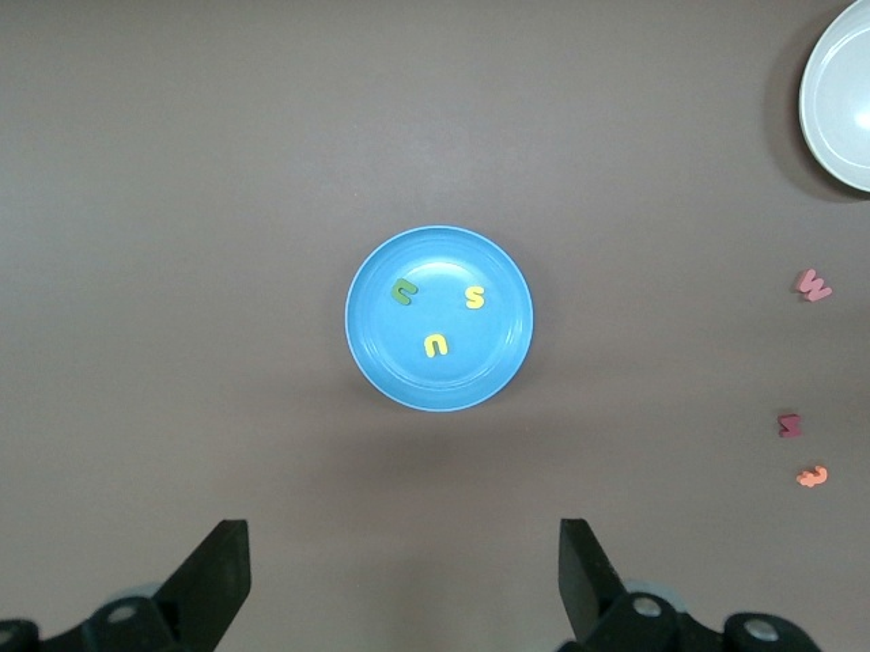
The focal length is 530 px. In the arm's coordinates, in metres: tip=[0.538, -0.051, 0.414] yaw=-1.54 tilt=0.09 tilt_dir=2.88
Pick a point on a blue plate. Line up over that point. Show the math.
Blue plate: pixel (439, 299)
Going straight down, the gripper lands at: (439, 322)
Gap right in the image: about 0.000 m
Gap up in the image: about 0.025 m
Image right, in the arm's axes = (cos(yaw), sin(yaw)) = (cos(-1.54), sin(-1.54)) = (0.031, -1.000)
Image up, in the arm's axes = (-sin(yaw), cos(yaw)) = (1.000, 0.031)
Move = gap right * image right + gap up * image up = 0.000 * (0.031, -1.000) + 0.025 * (1.000, 0.031) = (0.025, 0.001) m
New position = tip + move = (0.538, -0.051) + (0.025, 0.001) = (0.563, -0.050) m
Distance to move = sqrt(0.025^2 + 0.001^2) = 0.025 m
Lined up before moving (within 0.02 m)? 0.025 >= 0.02, so no
